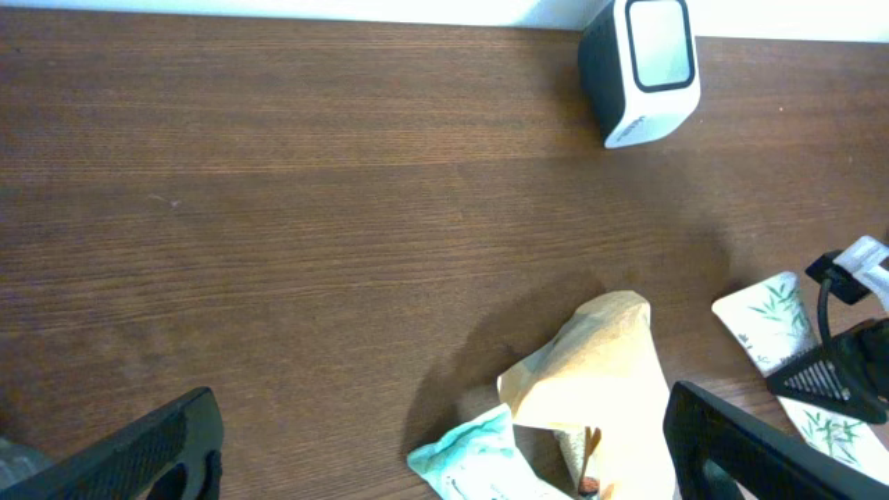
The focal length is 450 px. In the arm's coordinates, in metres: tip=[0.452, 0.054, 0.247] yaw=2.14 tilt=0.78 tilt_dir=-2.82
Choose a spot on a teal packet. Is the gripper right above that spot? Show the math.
Teal packet: at (474, 465)
Spot straight below the gripper: (360, 394)
Error right in the image ≈ 0.077 m
Error up in the image ≈ -0.045 m
Image right, in the arm's axes = (cos(yaw), sin(yaw)) = (cos(2.14), sin(2.14)) = (-0.539, 0.842)
Image up, in the arm's axes = (-sin(yaw), cos(yaw)) = (-0.842, -0.539)
Move = error right × image right + error up × image up = 0.077 × (-0.539, 0.842) + (-0.045) × (-0.842, -0.539) = (-0.004, 0.089) m
Goal = tip + move = (0.452, 0.054) + (-0.004, 0.089) = (0.448, 0.143) m
Distance to move = √((-0.004)² + 0.089²) = 0.089 m
Lined up (within 0.02 m)? 0.089 ≥ 0.02, so no
